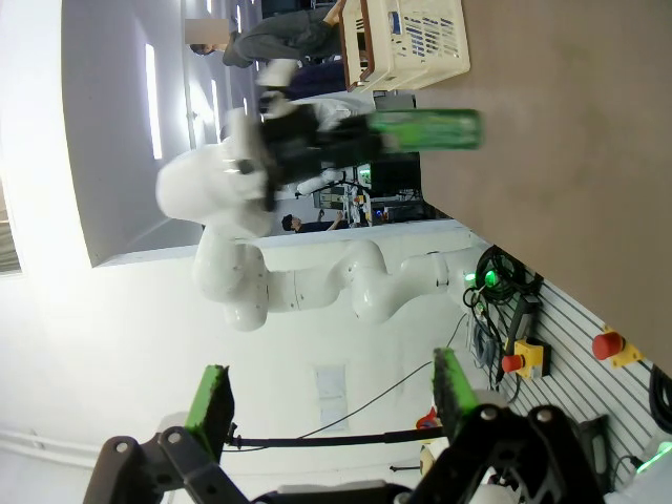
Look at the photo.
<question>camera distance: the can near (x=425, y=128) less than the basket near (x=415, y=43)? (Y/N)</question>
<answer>Y.</answer>
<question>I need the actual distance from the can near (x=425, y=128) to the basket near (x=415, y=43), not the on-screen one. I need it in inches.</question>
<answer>About 13.6 inches, straight-line.</answer>
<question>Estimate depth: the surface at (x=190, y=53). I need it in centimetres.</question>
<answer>370.6 centimetres.</answer>
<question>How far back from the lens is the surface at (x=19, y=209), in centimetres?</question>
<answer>About 177.1 centimetres.</answer>
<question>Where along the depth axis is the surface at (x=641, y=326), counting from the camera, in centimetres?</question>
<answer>Around 31.2 centimetres.</answer>
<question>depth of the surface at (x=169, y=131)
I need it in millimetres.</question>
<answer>3254 millimetres.</answer>
